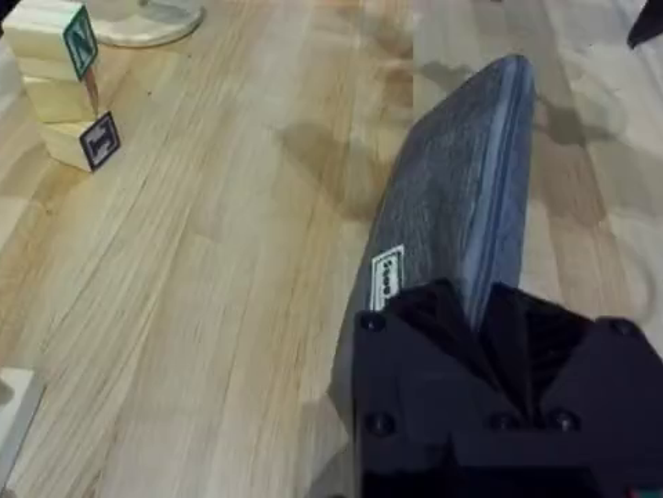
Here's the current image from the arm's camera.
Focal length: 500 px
How much distance separates the camera from the spot at (x=214, y=166)? Reply in plain English.
0.330 metres or so.
Tell me the distance from the viewpoint to the spot at (x=315, y=310). Reply in plain English.
Roughly 0.275 metres.
How far are the spot at (x=315, y=310) and the spot at (x=183, y=255) from each other? Reply in plain English.
Just about 0.082 metres.
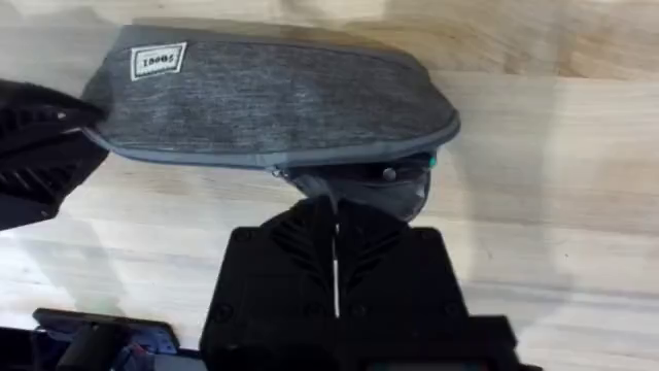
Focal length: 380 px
How much distance separates the camera from the spot at (x=568, y=284)? Reply in plain English.
0.374 metres or so.
Tell me the distance from the viewpoint to the spot at (x=27, y=275). Reply in plain English.
Roughly 0.486 metres.
How far are the spot at (x=237, y=38) and the spot at (x=467, y=160) from each other? Reply in plain English.
Just about 0.191 metres.
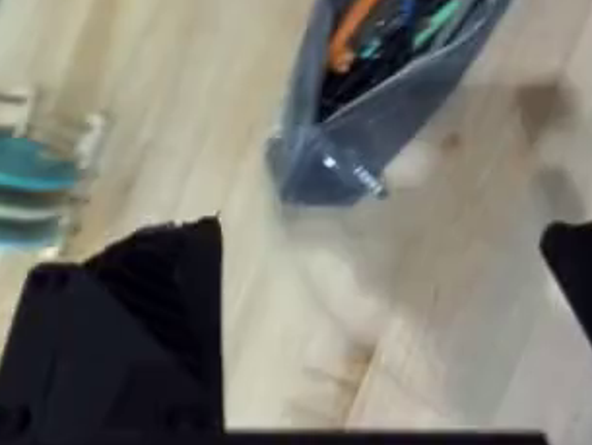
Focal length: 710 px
How much distance separates the camera from the spot at (x=468, y=247)? Reply in plain English.
0.524 metres or so.
Tell me the distance from the viewpoint to the spot at (x=315, y=185). Reply in plain English.
Roughly 0.488 metres.
How far are the spot at (x=315, y=185) and the spot at (x=468, y=247) from each other? Reply in plain English.
Just about 0.123 metres.
